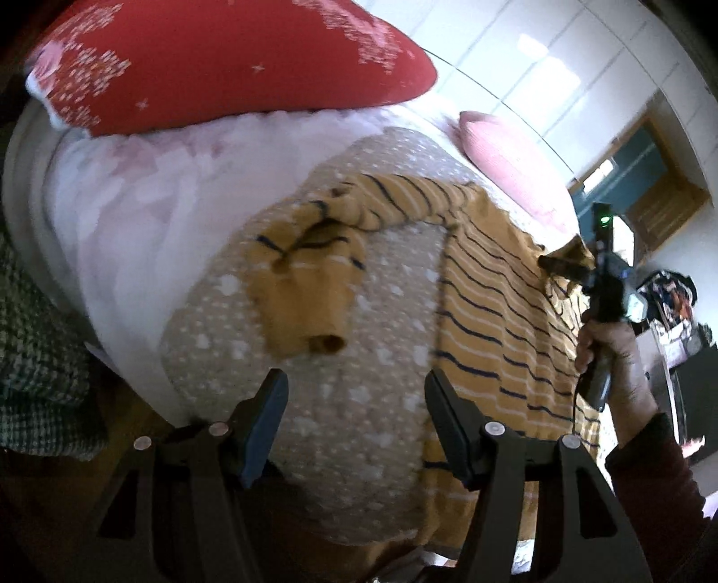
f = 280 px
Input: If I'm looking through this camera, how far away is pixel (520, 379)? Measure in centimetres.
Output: 24 cm
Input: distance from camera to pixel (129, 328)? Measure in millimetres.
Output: 148 mm
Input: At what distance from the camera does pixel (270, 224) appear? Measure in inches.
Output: 7 in
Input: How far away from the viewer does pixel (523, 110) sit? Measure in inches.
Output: 56 in
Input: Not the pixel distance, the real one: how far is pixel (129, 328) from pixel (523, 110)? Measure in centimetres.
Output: 240 cm
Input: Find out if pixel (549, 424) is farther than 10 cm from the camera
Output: yes
